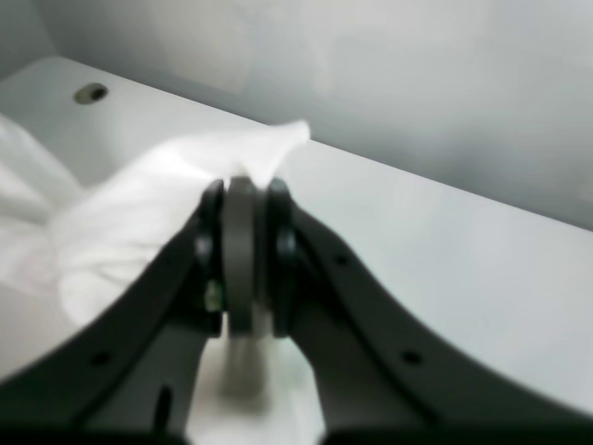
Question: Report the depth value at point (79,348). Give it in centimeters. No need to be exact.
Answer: around 6 cm

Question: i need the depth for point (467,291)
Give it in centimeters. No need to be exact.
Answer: around 47 cm

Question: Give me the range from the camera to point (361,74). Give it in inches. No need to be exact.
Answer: around 22 in

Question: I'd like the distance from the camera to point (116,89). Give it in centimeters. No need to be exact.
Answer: around 70 cm

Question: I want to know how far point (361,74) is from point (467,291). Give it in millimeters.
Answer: around 325 mm

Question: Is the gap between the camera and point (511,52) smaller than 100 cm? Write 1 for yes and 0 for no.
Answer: 1

